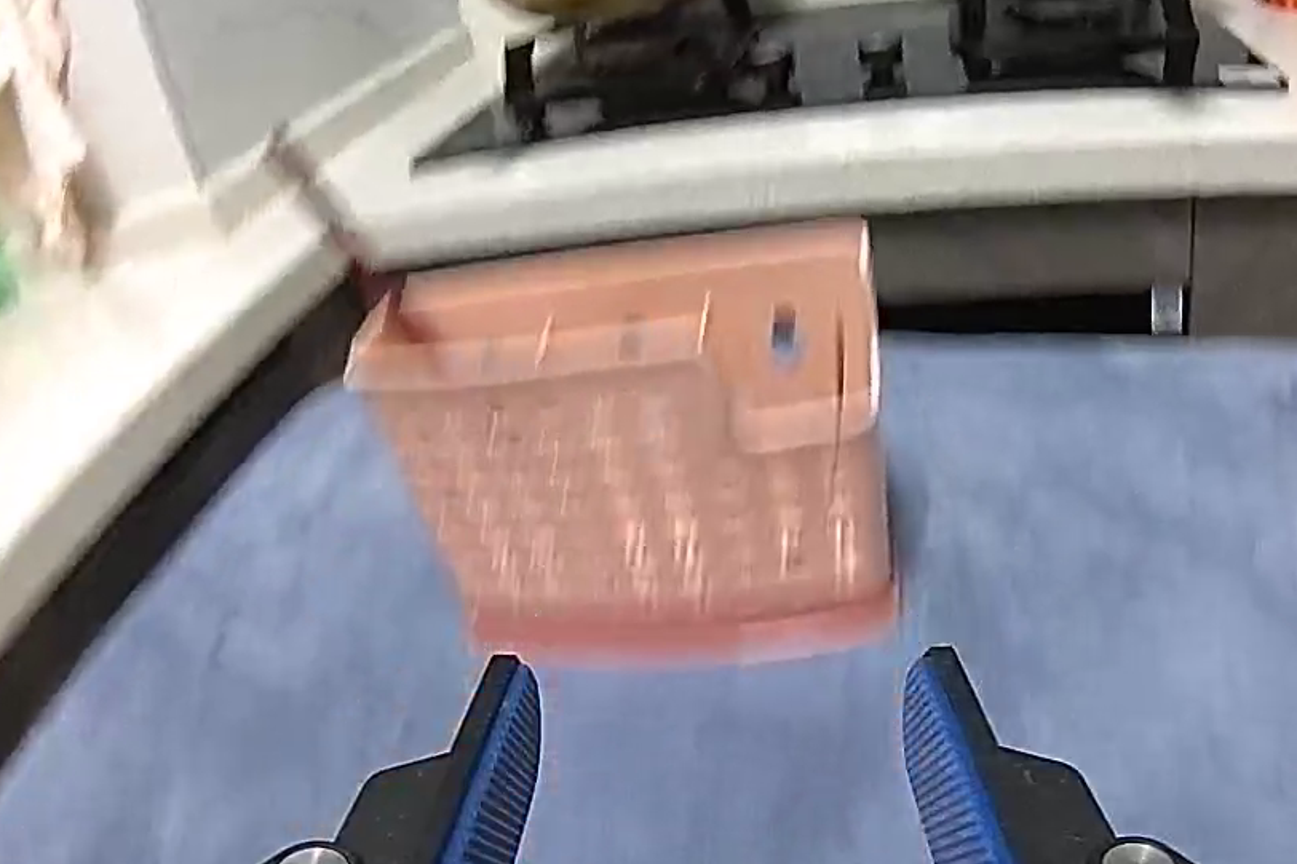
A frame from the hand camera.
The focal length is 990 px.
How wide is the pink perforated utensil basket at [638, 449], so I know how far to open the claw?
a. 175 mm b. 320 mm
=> a
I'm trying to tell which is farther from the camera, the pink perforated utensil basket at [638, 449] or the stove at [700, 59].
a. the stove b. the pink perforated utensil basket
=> a
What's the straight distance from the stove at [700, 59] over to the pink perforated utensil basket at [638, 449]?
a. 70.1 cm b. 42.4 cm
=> a
